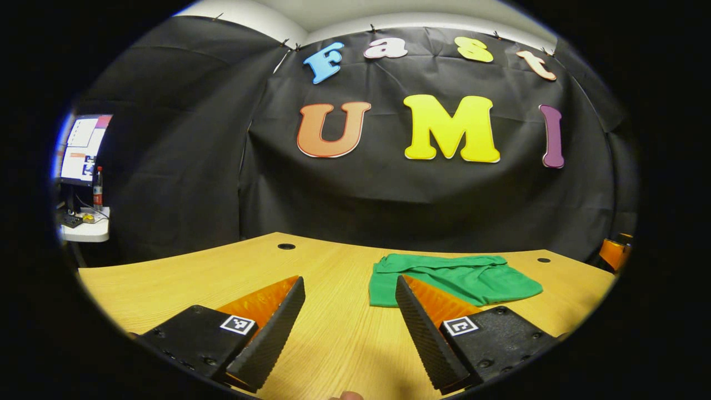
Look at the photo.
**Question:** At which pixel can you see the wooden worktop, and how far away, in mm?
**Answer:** [333, 333], 167 mm

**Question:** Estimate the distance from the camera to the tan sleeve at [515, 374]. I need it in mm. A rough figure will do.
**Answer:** tan sleeve not visible

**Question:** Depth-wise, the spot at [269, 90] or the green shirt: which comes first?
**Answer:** green shirt

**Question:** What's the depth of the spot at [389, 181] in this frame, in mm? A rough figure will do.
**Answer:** 595

